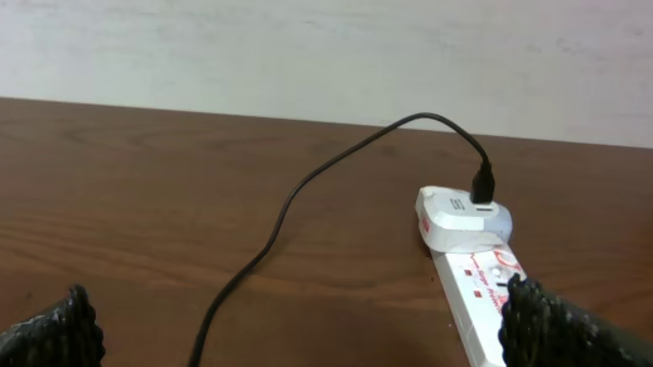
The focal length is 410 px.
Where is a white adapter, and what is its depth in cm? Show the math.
Pixel: (465, 227)
Opposite edges: (446, 296), (520, 269)
Size in pixels = √((520 − 446)² + (296 − 269)²) = 79 px
True size ≈ 6.3 cm
Distance from the camera = focal length × true size / size in pixels = 410 × 6.3 / 79 = 32.7 cm
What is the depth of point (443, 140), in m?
0.575
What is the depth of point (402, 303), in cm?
31.7
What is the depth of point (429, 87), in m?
0.585
